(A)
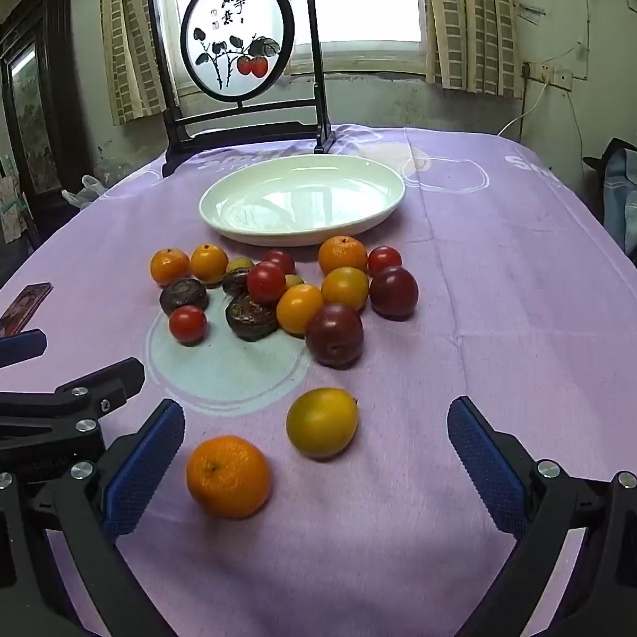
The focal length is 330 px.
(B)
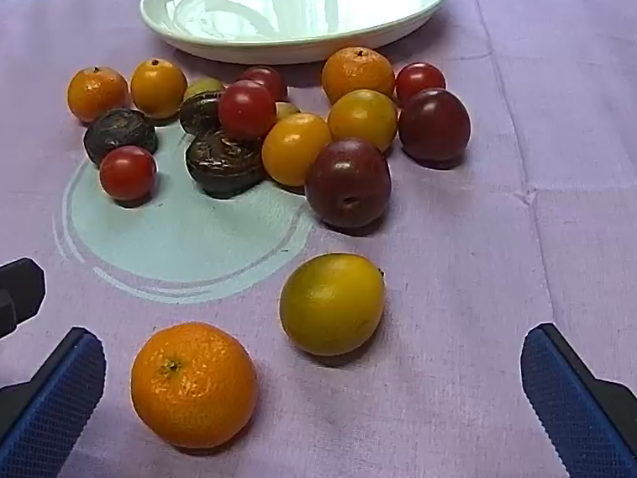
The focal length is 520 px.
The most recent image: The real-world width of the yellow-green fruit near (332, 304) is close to 3.9 cm.
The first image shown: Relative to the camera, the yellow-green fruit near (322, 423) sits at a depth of 16.3 cm.
